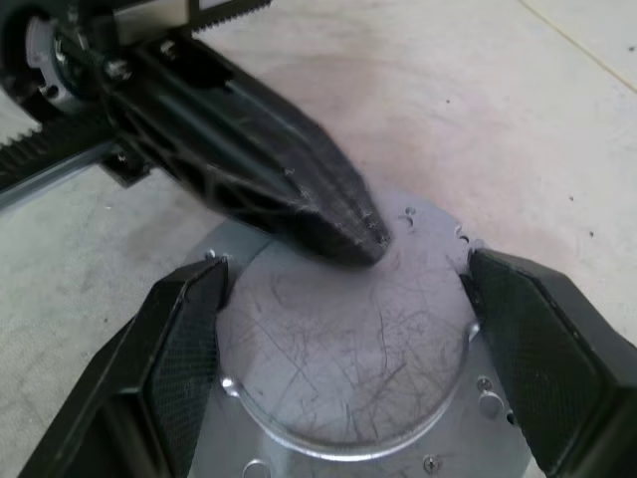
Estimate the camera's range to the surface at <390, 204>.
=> Roughly 11.4 centimeters from the viewpoint.
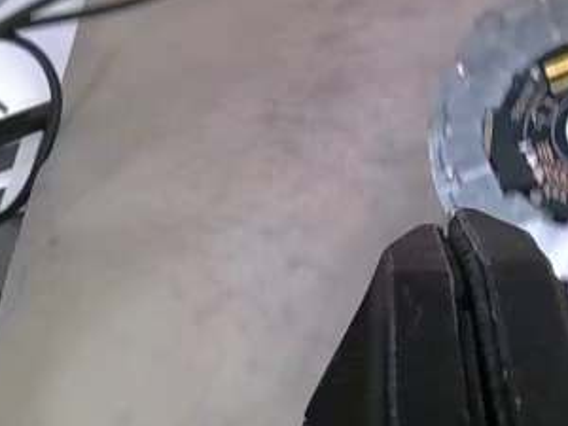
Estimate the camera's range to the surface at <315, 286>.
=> Roughly 25.6 centimeters from the viewpoint.
